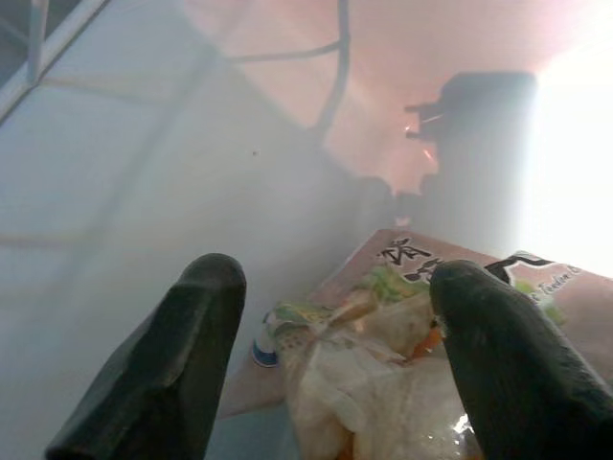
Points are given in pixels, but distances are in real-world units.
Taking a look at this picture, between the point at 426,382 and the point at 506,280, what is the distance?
0.043 m

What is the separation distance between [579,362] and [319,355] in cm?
6.0

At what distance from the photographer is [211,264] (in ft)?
0.298

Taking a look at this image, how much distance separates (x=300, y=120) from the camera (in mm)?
207

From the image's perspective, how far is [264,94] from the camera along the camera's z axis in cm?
19.7

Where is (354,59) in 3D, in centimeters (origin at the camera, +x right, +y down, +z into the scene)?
(2.4, -9.2, 21.0)

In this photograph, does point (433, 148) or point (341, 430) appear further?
point (433, 148)

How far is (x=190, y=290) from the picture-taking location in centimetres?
7.6

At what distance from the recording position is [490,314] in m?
0.074

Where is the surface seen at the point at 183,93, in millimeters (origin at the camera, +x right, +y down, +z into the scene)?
(-56, -60, 171)

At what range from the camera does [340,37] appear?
203 mm

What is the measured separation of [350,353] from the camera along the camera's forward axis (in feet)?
0.344

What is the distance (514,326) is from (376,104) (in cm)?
17.7

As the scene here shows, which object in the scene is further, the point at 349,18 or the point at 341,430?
the point at 349,18

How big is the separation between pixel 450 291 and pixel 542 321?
22mm

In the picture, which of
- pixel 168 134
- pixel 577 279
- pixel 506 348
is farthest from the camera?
pixel 168 134

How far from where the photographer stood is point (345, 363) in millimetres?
101
